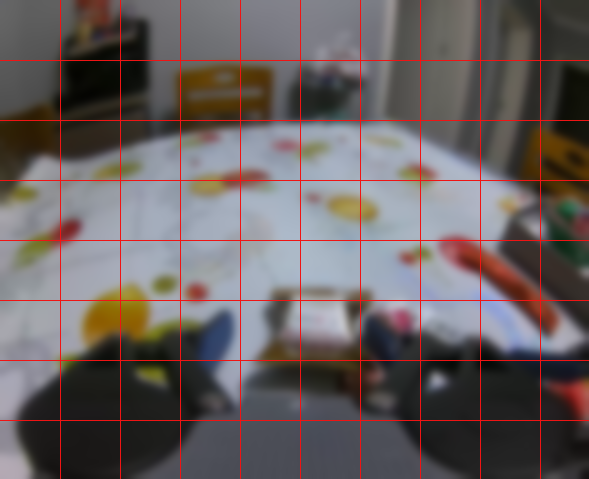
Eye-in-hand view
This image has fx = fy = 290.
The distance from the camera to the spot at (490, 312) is 18.1 cm.
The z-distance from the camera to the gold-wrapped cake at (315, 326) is 12.7 cm.
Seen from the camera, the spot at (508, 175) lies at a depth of 272.8 cm.
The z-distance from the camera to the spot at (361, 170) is 40.0 cm.
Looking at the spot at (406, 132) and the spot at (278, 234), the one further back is the spot at (406, 132).
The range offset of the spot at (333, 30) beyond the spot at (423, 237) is 98.6 cm.
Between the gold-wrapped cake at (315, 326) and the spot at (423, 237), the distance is 18.6 cm.
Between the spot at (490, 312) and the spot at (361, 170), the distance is 27.5 cm.
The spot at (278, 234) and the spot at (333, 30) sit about 153.3 cm from each other.
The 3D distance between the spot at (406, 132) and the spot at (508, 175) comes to 322.1 cm.
